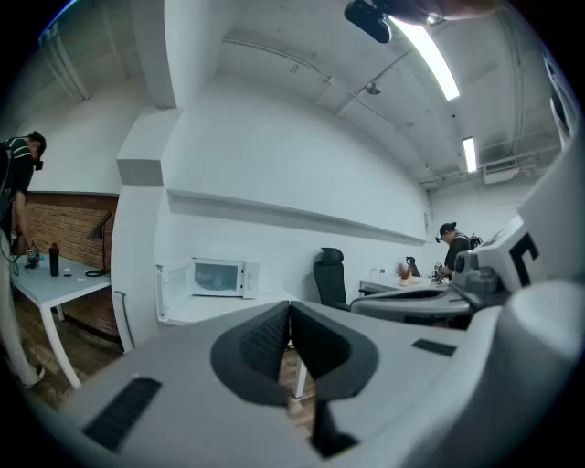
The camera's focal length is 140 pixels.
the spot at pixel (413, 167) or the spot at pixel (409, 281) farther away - The spot at pixel (413, 167).
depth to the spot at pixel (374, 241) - 6.1 feet.
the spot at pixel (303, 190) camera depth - 4.0 feet.
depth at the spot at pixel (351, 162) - 5.2 feet.
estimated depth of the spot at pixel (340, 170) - 4.8 feet.
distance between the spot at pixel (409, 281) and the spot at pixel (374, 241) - 2.4 feet.
